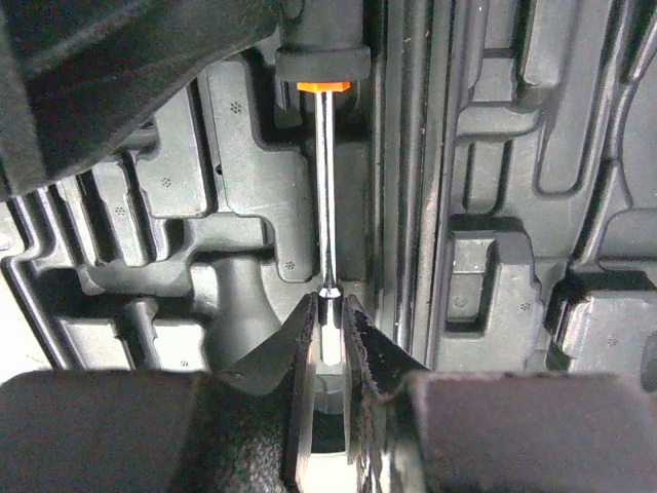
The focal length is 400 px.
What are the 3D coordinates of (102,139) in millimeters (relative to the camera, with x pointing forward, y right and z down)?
(76, -44, -21)

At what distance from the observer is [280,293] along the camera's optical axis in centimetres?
16.5

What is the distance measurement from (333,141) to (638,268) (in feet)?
0.430

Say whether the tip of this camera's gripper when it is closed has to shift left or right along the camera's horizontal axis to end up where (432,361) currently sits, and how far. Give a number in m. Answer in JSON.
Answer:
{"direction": "right", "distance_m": 0.040}

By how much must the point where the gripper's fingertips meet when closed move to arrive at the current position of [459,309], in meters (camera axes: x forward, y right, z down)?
(0.011, 0.051, 0.005)

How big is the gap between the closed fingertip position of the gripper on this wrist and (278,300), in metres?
0.028

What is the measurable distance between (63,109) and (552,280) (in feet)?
0.552

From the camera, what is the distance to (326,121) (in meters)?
0.112

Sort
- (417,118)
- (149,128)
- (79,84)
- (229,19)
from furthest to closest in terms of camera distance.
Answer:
(149,128), (417,118), (229,19), (79,84)

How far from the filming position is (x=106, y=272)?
0.577 feet

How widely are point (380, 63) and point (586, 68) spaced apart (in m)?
0.072

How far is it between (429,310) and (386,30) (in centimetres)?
9.2

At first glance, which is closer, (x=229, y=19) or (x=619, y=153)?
(x=229, y=19)

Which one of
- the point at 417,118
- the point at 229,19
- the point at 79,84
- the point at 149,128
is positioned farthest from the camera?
the point at 149,128

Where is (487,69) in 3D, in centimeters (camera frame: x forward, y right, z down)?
(11.7, 4.6, -5.4)

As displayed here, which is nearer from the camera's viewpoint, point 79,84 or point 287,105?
point 79,84

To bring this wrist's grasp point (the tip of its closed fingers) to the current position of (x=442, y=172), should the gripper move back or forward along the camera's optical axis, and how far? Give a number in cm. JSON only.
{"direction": "back", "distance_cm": 2.8}

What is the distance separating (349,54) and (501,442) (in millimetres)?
94

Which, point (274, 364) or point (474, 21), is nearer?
point (274, 364)

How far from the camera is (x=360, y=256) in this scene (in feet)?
0.476

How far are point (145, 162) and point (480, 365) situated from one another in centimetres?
14.8

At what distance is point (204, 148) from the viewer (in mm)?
133

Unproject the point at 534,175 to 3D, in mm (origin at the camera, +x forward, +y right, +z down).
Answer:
(145, 74, -28)

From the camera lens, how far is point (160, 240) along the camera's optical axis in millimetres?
153

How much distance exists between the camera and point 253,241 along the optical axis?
0.541ft

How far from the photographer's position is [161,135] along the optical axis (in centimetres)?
13.0

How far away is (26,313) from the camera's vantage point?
6.26 inches
